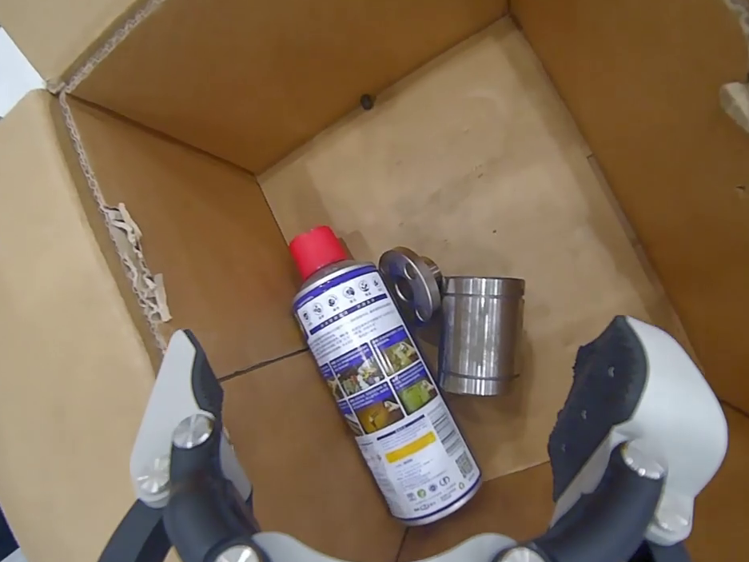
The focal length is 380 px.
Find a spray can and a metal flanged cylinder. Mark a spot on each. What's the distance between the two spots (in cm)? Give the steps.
Spray can: pixel (380, 377), depth ≈ 22.5 cm
Metal flanged cylinder: pixel (476, 341), depth ≈ 22.5 cm
Offset across the image ≈ 6.1 cm
Depth offset = 22.5 − 22.5 = 0.0 cm
Straight-line distance = √(offset across the image² + depth offset²) = √(6.1² + 0.0²) = 6.1 cm
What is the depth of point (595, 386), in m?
0.089
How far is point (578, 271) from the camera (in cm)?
25.1
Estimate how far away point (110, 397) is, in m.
0.153
